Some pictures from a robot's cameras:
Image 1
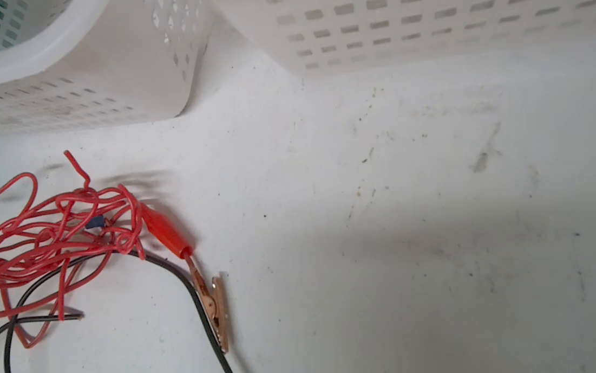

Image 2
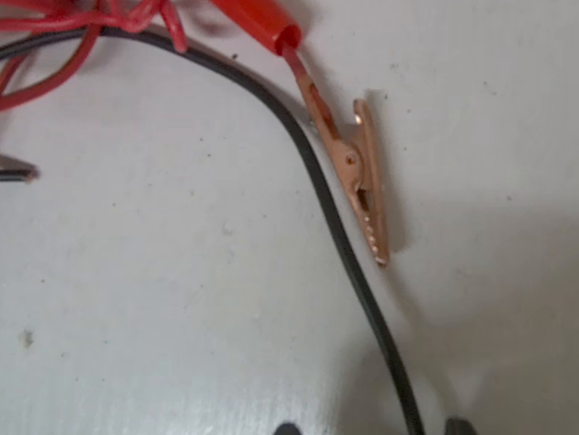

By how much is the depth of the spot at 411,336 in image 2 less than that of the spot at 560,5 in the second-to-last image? 1.6 inches
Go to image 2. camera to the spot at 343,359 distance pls 4.4 inches
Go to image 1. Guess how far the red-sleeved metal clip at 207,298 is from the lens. 6.9 inches
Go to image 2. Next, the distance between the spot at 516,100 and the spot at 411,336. 2.1 inches
